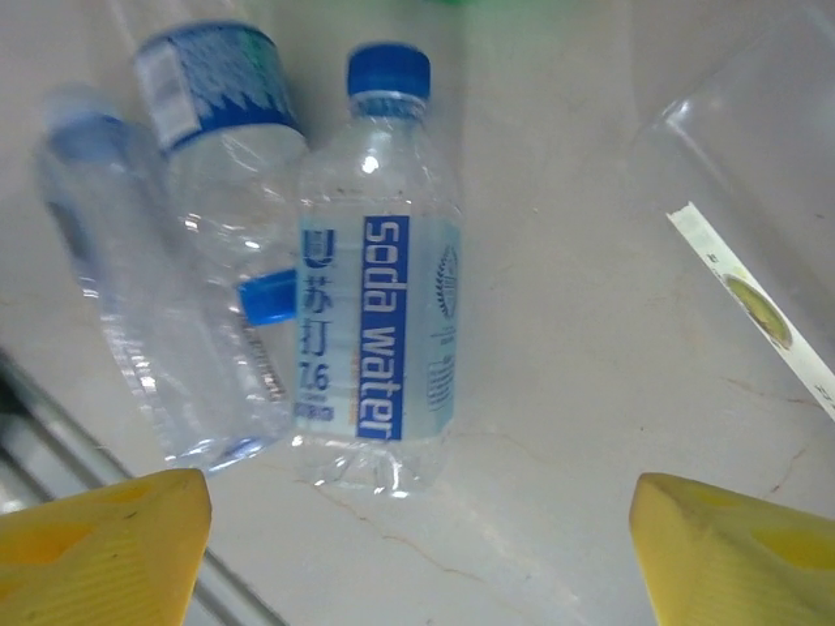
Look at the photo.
- Next: overall length of the blue cap at (379, 65). Use a full sentence.
- In the real world, the longest dimension of the blue cap at (379, 65) is about 1.2 inches.
- How wide is the bottle at (381, 215) where the fingers would close on it? Use a full sentence.
- The real width of the bottle at (381, 215) is roughly 2.2 inches.
- Need the bottle at (381, 215)'s length. Use a full sentence.
- The overall length of the bottle at (381, 215) works out to 6.3 inches.
- The blue cap at (379, 65) — how wide is it in reality? Use a full sentence.
- The blue cap at (379, 65) has a width of 0.7 inches.
